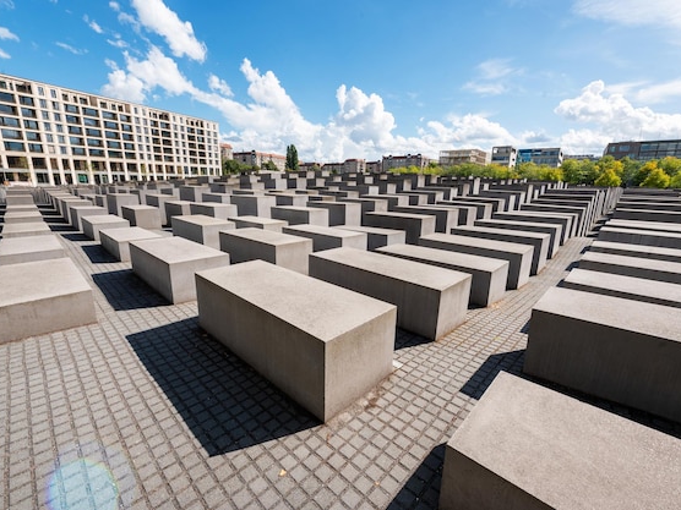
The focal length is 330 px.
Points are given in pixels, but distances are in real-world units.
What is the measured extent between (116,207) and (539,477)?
24140 millimetres

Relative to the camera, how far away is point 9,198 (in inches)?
946

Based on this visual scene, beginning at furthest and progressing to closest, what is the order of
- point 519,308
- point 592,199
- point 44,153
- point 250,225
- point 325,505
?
point 44,153 > point 592,199 > point 250,225 > point 519,308 > point 325,505

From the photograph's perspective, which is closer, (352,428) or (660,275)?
(352,428)

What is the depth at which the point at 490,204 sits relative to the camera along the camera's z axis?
19.2 meters

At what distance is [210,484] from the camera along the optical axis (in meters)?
3.57

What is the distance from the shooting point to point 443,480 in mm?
3205

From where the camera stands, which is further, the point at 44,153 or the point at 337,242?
the point at 44,153

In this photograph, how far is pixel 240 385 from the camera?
5.28 m

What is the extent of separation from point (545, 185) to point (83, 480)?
4439cm

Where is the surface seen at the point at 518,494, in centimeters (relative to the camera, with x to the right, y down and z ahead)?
(142, 191, 268)

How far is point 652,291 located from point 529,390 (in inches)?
188

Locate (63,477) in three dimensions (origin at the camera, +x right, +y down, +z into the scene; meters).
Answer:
(-3.02, 2.42, 3.58)

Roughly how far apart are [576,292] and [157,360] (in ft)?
25.8

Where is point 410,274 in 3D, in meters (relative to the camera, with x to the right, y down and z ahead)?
(1.60, 0.45, 7.65)

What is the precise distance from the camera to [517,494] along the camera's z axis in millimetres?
2688

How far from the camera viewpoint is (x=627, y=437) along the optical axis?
10.4 ft

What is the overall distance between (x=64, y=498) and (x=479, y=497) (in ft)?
13.4

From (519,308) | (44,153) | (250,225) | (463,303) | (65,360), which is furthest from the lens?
(44,153)

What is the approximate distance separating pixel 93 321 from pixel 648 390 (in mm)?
10030

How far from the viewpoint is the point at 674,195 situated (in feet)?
115

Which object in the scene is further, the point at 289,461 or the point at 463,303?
the point at 463,303

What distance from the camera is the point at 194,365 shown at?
19.0 ft
